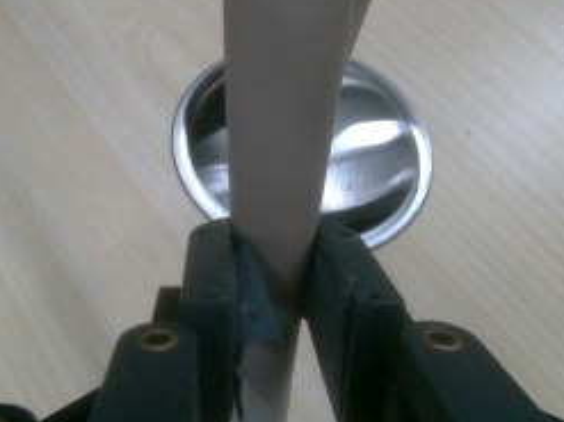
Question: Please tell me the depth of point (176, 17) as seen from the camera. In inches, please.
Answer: I'd say 12.5 in.

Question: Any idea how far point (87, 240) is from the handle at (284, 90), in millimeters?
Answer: approx 192 mm

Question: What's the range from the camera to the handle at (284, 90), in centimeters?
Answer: Roughly 7.4 cm.

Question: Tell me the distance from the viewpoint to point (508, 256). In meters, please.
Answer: About 0.277 m.

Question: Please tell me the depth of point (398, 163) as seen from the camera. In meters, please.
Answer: Approximately 0.288 m.

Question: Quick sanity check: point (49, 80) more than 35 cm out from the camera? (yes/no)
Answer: No

